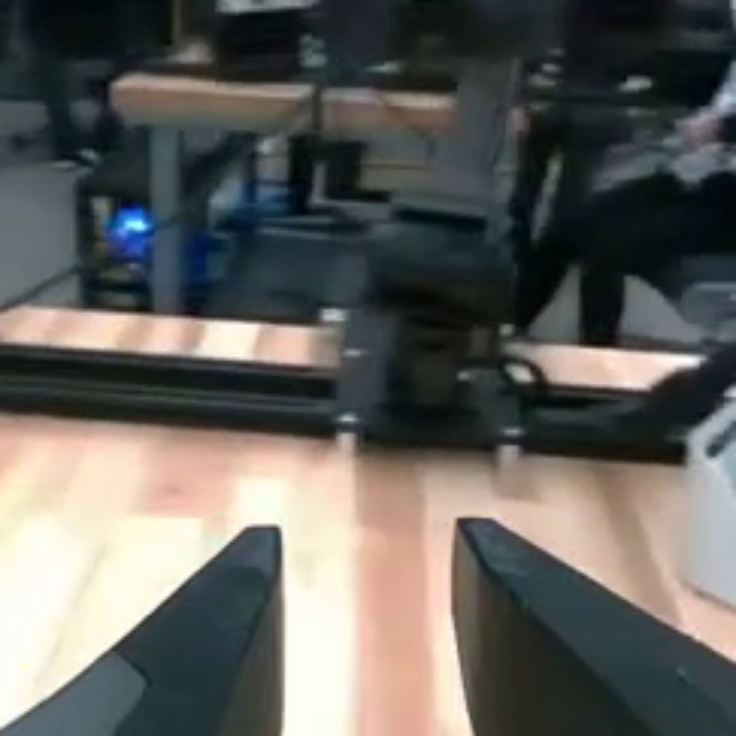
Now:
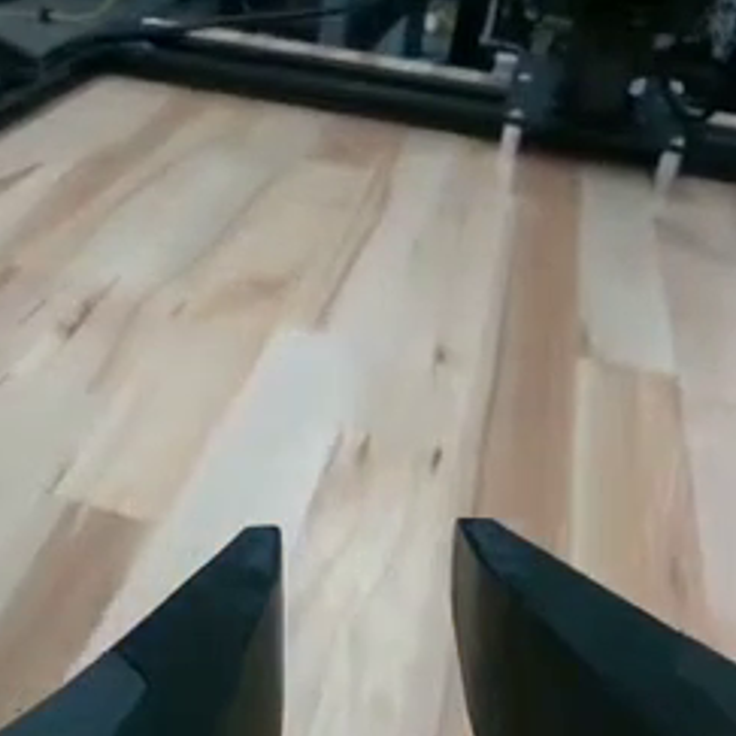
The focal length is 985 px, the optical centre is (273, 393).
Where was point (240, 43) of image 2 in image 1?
[55, 346]
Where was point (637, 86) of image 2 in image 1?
[466, 373]
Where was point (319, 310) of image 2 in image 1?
out of view
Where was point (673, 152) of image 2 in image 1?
[511, 444]
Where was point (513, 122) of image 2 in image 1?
[347, 428]
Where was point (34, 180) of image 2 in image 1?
out of view
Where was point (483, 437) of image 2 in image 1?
out of view
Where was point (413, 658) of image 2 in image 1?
out of view
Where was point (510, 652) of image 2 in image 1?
on the gripper
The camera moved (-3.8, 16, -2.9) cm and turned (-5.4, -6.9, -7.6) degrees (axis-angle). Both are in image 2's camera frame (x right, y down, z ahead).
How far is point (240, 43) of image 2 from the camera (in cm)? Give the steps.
Match in image 1: (55, 346)
Lens distortion: small
With the camera's turn undone = (55, 346) rotated by (5.4, 6.9, 7.6) degrees = (189, 234)
Shift in y = 234 - 43 = 191 px
Pixels from centre = 234 - 393 = -159 px
Depth = (focal length × move down - pixels from centre × move ahead) / shift = (985 × 16 - (-159) × (-2.9)) / 191 = (15760 - 461.1) / 191 = 15298.9 / 191 = 80.1 cm
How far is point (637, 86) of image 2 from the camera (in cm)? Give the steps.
Match in image 1: (466, 373)
Lens distortion: small
With the camera's turn undone = (466, 373) rotated by (5.4, 6.9, 7.6) degrees = (601, 313)
Shift in y = 313 - 86 = 227 px
Pixels from centre = 313 - 393 = -80 px
Depth = (focal length × move down - pixels from centre × move ahead) / shift = (985 × 16 - (-80) × (-2.9)) / 227 = (15760 - 232) / 227 = 15528 / 227 = 68.4 cm
